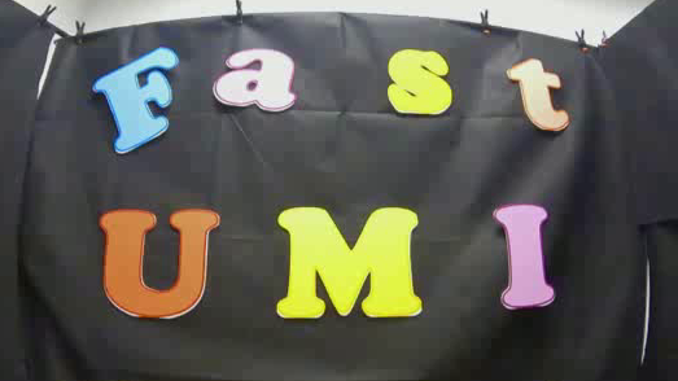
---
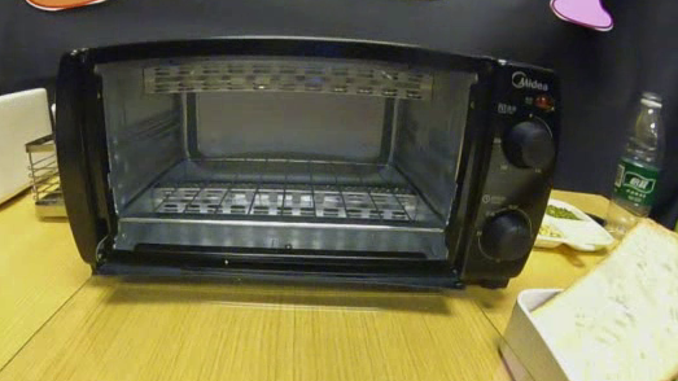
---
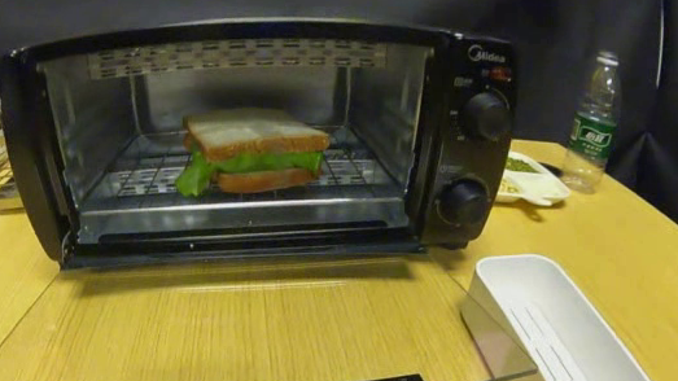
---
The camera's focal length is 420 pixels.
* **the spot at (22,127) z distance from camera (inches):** 7.9
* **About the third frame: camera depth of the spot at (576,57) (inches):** 27.2
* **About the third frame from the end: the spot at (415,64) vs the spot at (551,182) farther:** spot at (415,64)
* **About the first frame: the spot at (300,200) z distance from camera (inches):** 38.1
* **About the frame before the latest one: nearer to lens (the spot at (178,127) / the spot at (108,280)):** spot at (108,280)
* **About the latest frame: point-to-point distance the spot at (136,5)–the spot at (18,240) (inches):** 17.3
